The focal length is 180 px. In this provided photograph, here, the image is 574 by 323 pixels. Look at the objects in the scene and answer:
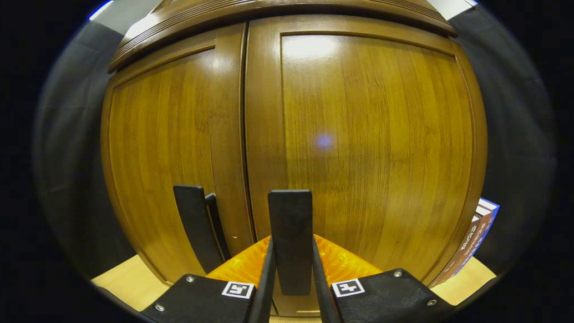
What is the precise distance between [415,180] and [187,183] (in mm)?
236

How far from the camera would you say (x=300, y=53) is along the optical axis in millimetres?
136

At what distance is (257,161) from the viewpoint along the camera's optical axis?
155mm

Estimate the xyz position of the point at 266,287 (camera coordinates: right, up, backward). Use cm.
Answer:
(-1.1, -7.9, -7.4)

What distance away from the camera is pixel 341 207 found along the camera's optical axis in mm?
158

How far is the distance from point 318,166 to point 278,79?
0.311 ft

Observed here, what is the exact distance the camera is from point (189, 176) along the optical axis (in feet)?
0.54

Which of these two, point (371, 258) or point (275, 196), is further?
point (371, 258)

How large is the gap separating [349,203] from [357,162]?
4.5 cm

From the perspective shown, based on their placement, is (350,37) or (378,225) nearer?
(350,37)

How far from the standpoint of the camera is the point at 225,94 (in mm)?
144

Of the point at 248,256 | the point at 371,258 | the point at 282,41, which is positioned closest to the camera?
the point at 248,256

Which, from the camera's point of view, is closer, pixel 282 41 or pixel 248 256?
pixel 248 256

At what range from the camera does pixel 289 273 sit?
0.414 ft

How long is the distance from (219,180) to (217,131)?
5.2cm

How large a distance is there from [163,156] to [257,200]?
0.12 m

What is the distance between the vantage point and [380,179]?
0.15 meters

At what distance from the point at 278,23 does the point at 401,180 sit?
21.7 cm

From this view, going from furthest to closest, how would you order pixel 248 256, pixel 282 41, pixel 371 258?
pixel 371 258 → pixel 282 41 → pixel 248 256

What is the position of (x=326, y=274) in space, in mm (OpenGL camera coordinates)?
(22, -72, -79)

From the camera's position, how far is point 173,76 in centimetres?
14.8

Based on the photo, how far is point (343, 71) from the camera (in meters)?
0.14

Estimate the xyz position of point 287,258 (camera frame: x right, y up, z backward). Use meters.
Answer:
(0.000, -0.092, -0.127)
